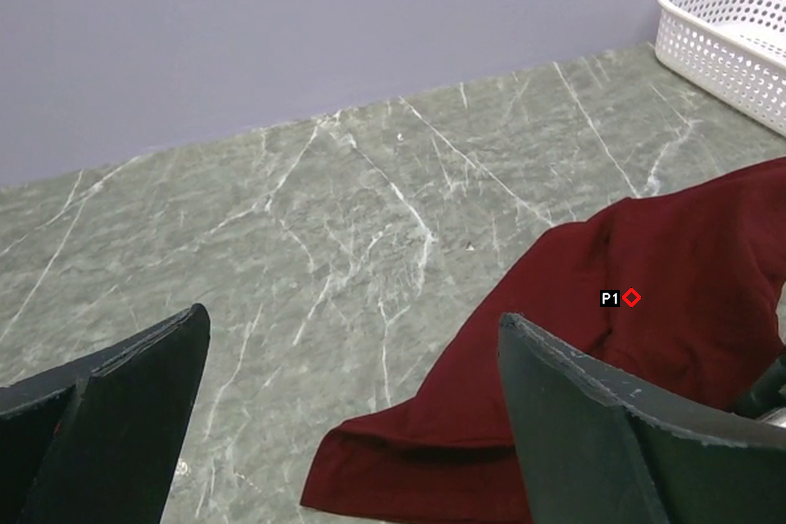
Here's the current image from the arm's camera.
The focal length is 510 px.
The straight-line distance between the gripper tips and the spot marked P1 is 323 mm.
